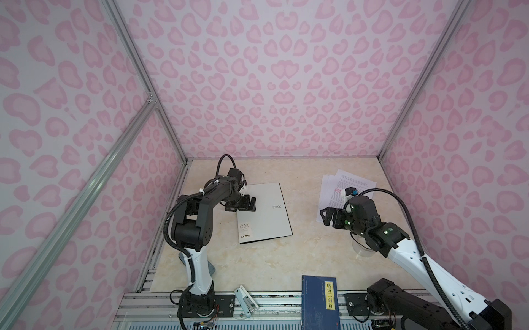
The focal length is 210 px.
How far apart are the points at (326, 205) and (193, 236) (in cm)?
68.5
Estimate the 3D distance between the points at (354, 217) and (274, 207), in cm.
45.3
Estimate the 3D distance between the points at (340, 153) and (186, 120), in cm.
88.6
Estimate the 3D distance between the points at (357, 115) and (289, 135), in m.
0.359
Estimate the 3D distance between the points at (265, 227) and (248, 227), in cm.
7.7
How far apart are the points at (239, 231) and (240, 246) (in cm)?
6.7
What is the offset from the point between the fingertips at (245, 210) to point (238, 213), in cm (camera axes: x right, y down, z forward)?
-3.5, 1.5, -0.3
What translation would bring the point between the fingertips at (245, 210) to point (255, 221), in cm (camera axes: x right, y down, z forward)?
4.8, 4.7, -2.5
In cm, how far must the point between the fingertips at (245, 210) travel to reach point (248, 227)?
8.9
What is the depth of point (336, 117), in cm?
106.6
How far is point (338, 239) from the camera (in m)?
0.917
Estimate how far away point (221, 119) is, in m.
1.063
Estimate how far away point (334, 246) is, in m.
0.892
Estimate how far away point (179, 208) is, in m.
0.545
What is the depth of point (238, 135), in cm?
113.7
